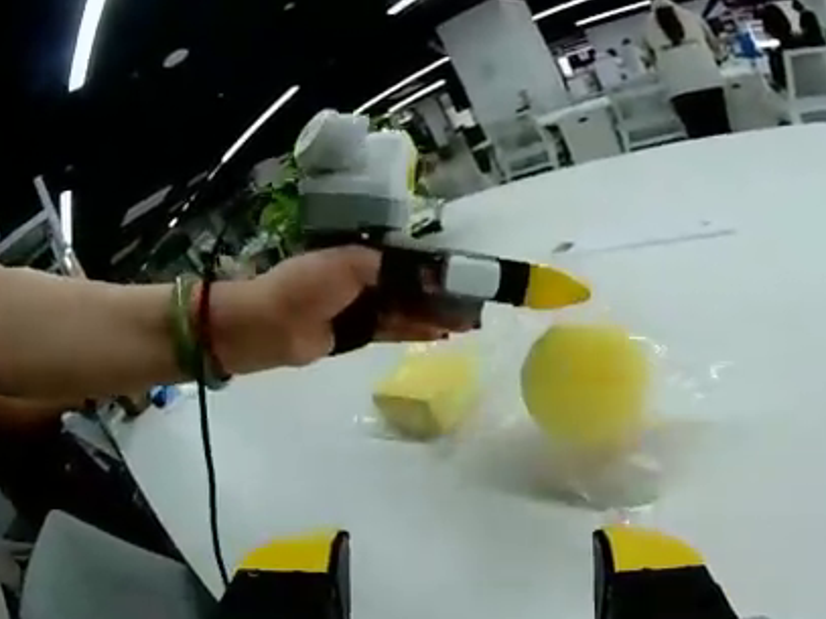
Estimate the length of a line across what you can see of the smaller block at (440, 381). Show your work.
Actual size ≈ 9.9 cm
Endpoints: (395, 427), (471, 351)
Size in the image = √((471 − 395)² + (427 − 351)²) = 107 px
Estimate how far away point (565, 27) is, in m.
4.44
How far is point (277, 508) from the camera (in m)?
0.37
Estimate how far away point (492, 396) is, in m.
0.38
